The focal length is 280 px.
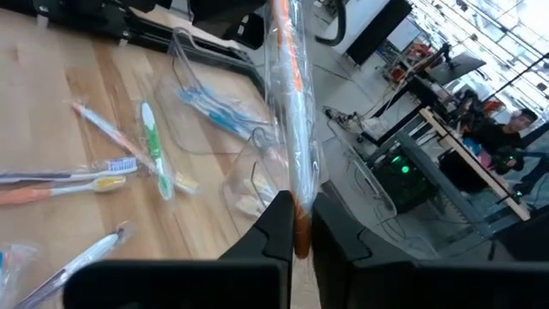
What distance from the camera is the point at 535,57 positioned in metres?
3.59

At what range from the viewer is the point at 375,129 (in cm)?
352.5

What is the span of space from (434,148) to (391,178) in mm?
751

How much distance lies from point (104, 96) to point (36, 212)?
0.622ft

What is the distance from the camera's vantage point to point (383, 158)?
3090mm

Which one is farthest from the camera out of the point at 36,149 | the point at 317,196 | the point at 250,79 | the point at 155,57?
the point at 250,79

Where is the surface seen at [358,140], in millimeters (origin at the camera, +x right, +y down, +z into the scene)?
(1055, -196, 3506)

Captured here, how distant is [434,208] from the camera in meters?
3.19

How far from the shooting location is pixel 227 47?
0.71 metres

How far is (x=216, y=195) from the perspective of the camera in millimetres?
388

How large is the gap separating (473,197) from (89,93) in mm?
3421

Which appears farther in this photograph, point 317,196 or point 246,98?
point 246,98

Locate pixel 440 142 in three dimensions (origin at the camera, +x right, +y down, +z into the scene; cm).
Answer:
(180.9, -15.1, 301.3)

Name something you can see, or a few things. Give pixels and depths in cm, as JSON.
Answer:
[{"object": "person", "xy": [515, 129], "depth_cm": 298.9}, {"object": "orange handle", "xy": [292, 104], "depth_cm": 10.2}]

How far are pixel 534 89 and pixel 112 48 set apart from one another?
4.77 metres

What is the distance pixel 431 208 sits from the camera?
10.492ft

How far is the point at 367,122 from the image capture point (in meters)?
3.55

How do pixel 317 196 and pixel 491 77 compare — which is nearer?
pixel 317 196
